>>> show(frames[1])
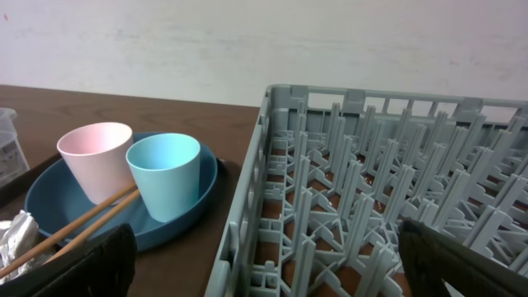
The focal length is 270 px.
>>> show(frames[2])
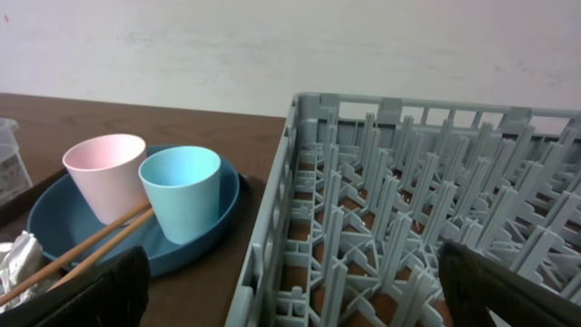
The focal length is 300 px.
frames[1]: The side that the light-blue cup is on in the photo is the left.
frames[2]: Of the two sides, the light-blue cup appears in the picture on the left.
